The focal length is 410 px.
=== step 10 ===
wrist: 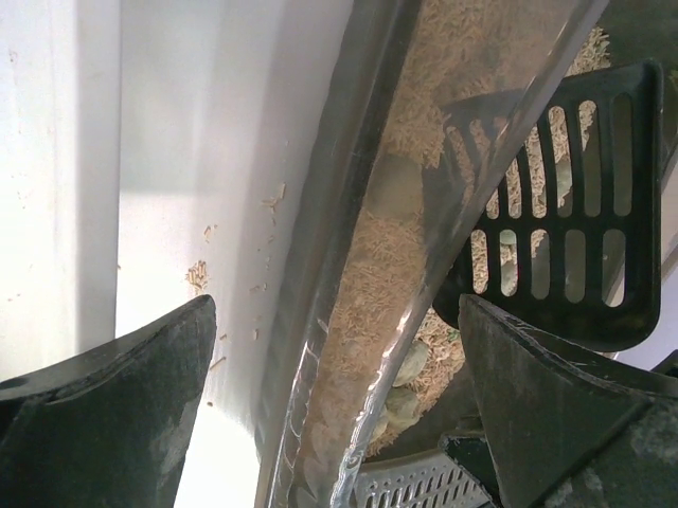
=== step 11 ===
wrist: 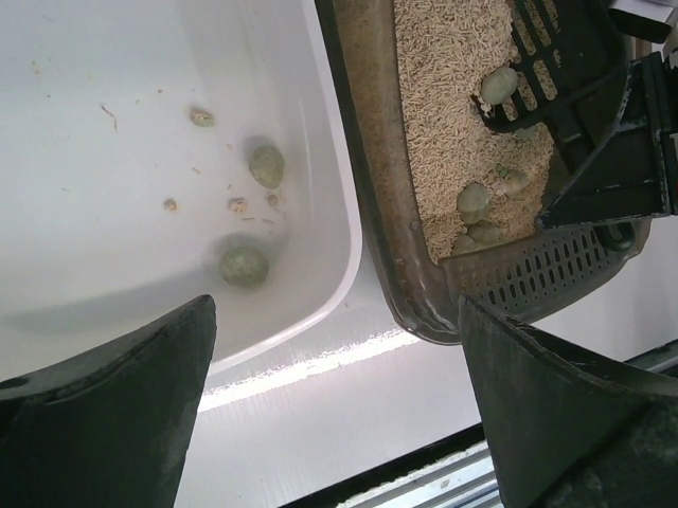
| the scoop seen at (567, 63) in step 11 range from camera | 34.4 cm |
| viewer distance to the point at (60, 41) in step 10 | 13.3 cm |
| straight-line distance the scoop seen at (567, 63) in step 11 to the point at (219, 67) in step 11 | 28.4 cm |
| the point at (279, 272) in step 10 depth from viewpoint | 21.8 cm |
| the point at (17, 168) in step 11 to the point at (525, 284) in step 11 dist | 37.7 cm |
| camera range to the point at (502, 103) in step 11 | 35.6 cm |
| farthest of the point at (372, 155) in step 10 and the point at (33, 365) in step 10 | The point at (33, 365) in step 10 |
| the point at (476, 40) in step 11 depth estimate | 33.8 cm |
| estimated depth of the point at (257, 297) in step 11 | 31.9 cm |
